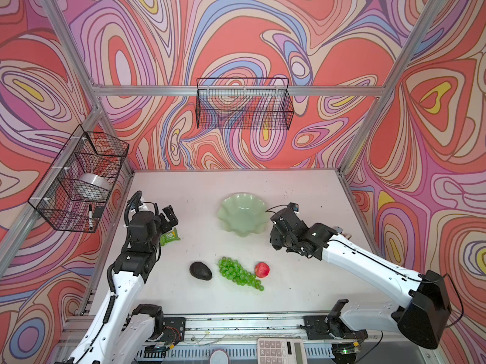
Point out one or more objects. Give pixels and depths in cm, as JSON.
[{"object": "red apple", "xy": [261, 269], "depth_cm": 83.4}, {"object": "green grape bunch", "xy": [230, 268], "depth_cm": 82.7}]
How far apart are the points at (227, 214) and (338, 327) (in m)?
0.57
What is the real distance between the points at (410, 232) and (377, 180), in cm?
27.7
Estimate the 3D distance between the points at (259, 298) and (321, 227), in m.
0.41
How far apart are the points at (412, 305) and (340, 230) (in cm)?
60.4
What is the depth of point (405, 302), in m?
0.43
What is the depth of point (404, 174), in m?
0.84
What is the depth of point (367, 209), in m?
1.07
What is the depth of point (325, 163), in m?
1.27
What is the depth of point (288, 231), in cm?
62.3
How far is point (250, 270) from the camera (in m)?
0.89
